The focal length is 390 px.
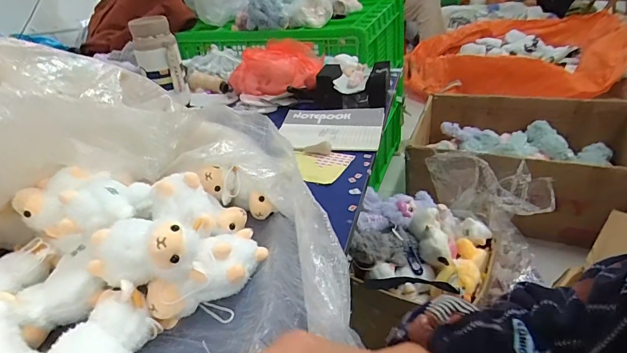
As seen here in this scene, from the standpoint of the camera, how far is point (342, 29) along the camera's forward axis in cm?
108.2

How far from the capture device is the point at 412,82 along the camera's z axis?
90.92 inches

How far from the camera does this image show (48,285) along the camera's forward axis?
38.8 centimetres

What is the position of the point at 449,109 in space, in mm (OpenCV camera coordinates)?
(521, -257, 1476)

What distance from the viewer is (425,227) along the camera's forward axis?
84.2 centimetres

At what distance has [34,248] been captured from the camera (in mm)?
440

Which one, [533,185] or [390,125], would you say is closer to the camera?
[533,185]

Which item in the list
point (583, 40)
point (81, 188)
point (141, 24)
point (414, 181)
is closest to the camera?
point (81, 188)

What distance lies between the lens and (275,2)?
3.488ft

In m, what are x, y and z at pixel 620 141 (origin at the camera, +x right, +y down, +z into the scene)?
(1.043, -0.118, 1.312)

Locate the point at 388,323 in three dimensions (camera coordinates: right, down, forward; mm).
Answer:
(153, 302, 793)

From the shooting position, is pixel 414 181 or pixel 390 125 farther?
pixel 390 125

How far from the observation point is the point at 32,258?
16.79 inches

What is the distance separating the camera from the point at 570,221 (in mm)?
1074

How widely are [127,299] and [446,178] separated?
78.6 cm

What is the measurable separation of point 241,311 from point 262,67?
0.595 meters

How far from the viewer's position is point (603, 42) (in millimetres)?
1989

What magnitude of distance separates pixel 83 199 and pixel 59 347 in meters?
0.137

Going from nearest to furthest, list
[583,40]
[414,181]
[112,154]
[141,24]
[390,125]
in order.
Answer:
[112,154] < [141,24] < [414,181] < [390,125] < [583,40]

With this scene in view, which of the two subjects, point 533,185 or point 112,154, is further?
point 533,185

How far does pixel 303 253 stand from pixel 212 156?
18.0 cm

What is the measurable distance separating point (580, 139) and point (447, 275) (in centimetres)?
93.9

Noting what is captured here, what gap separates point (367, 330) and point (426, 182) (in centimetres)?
62.2
